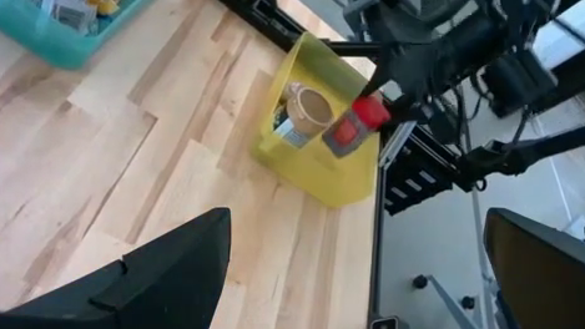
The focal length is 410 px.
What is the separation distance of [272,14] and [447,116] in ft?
1.245

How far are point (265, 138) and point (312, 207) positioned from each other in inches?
4.98

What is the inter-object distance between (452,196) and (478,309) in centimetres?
77.8

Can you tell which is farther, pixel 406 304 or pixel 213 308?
pixel 406 304

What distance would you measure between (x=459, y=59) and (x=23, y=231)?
1.619ft

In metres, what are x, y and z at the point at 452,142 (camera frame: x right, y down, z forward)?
(0.213, -0.029, 0.521)

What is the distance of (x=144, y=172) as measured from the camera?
45.6 cm

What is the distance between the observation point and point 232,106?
58.3 centimetres

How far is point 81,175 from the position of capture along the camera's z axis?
1.362 ft

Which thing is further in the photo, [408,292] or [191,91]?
[408,292]

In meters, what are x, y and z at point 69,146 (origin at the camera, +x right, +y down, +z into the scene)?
(-0.221, -0.018, 0.420)

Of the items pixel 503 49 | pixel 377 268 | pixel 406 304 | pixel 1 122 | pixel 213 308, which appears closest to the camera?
pixel 213 308

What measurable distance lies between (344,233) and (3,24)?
1.562ft

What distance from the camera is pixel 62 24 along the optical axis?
412 millimetres

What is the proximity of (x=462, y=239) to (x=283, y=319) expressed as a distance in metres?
2.267

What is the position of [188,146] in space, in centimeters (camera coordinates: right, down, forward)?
(-12.5, -2.2, 50.6)

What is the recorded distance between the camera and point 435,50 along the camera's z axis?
0.497 m

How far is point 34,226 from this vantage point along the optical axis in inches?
14.63

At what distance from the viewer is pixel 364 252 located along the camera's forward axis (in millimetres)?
609

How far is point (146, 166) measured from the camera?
0.462 m

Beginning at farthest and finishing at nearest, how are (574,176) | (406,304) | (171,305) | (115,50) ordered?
1. (574,176)
2. (406,304)
3. (115,50)
4. (171,305)

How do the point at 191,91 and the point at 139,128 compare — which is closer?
the point at 139,128

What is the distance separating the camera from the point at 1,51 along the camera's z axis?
424mm
